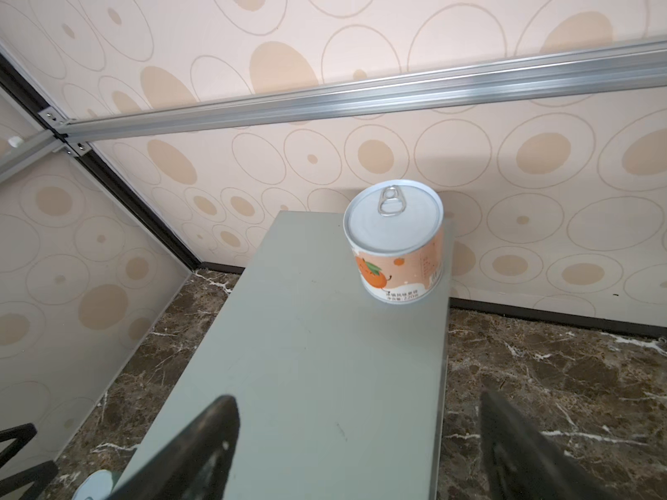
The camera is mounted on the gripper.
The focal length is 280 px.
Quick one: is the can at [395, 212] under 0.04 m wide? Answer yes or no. No.
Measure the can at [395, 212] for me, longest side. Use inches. 3.8 in.
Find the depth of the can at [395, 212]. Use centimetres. 21.3 cm.
